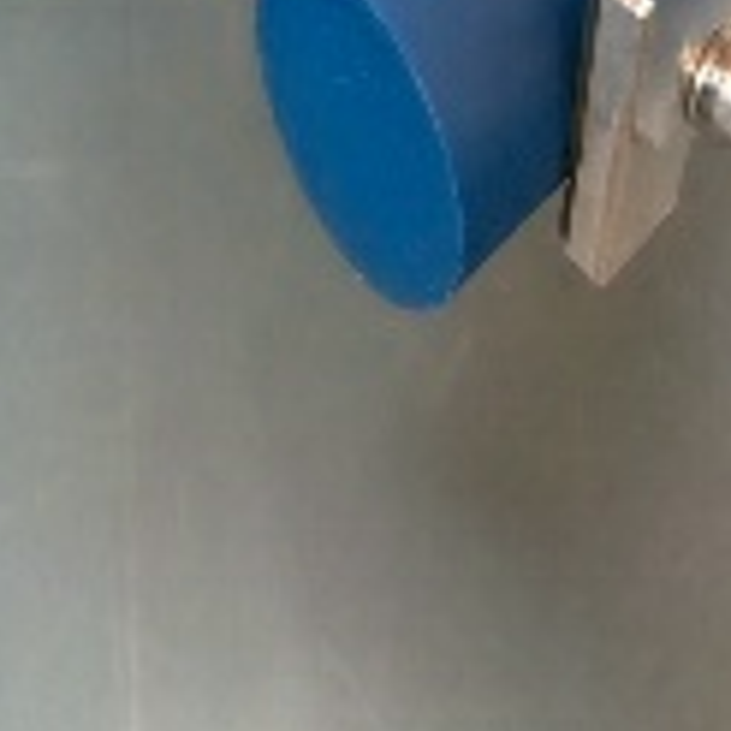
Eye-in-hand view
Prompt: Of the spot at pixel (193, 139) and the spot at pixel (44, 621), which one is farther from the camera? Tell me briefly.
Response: Farther: the spot at pixel (193, 139)

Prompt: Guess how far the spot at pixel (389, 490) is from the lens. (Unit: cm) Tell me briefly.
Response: Roughly 19.9 centimeters from the viewpoint.

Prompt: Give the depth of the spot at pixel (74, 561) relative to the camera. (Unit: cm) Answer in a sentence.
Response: It's 19.7 centimeters away.

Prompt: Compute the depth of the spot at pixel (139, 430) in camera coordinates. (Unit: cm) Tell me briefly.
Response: Around 20.9 centimeters.

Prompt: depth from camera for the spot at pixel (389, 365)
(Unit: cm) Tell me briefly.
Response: Depth: 21.3 centimeters.

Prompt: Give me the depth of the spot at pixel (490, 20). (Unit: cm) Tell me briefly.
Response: 11.6 centimeters, roughly.

